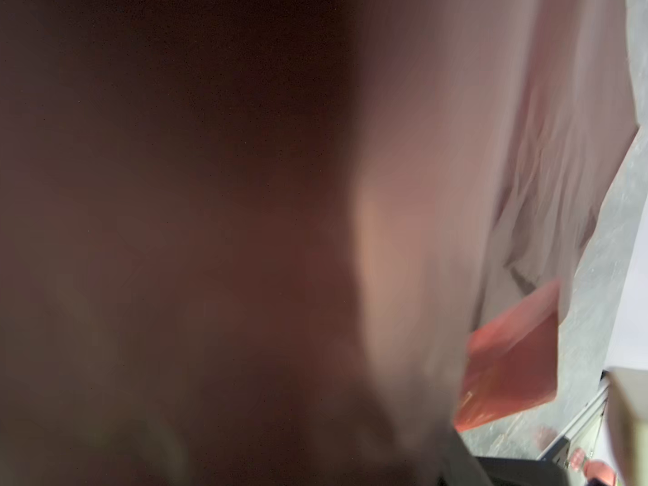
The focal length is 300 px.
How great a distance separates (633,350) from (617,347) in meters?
0.021

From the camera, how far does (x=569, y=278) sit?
12.15 inches

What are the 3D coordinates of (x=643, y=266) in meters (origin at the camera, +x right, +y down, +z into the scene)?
(0.543, 0.038, 0.465)

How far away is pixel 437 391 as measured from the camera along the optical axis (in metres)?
0.187

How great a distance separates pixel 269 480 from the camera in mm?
64

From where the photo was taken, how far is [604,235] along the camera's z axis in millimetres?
355

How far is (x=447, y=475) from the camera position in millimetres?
62

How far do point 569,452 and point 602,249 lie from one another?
32.5 centimetres

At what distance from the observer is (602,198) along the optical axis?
0.322 metres

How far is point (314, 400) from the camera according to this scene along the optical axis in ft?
0.359

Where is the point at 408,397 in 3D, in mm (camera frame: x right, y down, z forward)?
(46, 77, 160)

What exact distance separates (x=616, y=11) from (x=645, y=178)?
29.0 cm

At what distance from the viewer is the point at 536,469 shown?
0.462 feet

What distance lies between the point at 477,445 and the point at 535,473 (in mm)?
160

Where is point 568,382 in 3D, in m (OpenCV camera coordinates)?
(0.337, 0.179, 0.391)

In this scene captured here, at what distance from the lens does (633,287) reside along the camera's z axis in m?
0.478
